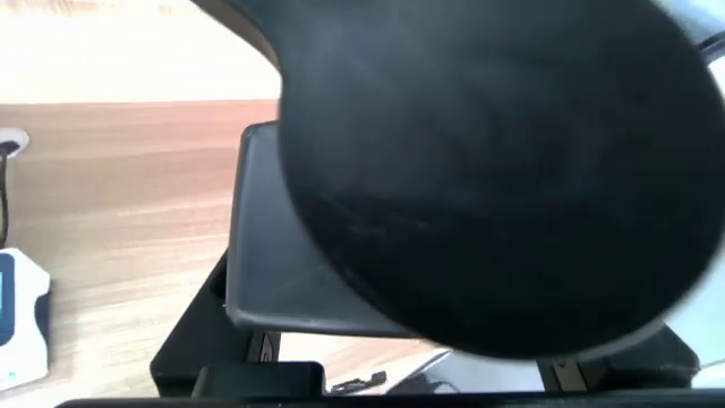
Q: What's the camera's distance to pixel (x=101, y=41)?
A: 447 millimetres
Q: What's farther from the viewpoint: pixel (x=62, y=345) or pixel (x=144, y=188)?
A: Pixel (x=144, y=188)
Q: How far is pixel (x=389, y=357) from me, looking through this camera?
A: 443 millimetres
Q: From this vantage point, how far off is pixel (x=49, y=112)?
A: 506 millimetres
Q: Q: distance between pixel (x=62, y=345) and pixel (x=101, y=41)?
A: 350 millimetres
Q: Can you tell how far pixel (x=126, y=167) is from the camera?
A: 502 millimetres
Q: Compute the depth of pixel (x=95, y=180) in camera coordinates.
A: 479 millimetres
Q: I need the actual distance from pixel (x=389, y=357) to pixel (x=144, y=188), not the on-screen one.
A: 386 millimetres
